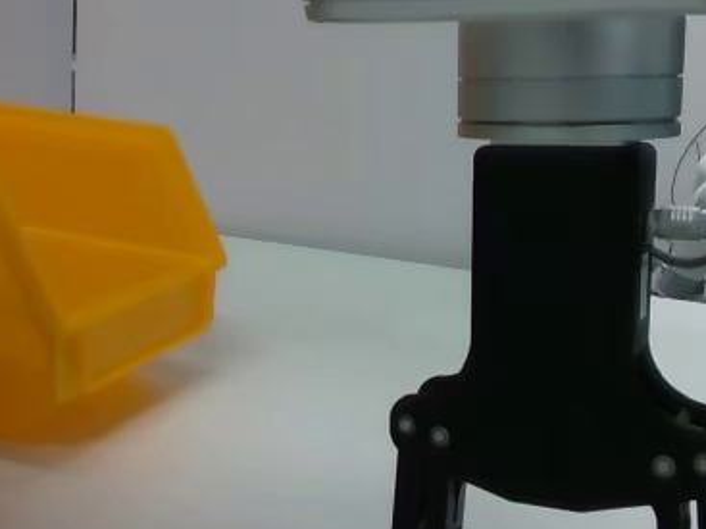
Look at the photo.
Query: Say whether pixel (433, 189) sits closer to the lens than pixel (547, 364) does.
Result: no
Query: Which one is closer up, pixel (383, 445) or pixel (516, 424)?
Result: pixel (516, 424)
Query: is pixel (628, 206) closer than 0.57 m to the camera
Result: yes
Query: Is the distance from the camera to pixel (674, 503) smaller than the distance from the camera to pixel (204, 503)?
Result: yes
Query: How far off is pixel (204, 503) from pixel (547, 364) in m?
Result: 0.210 m
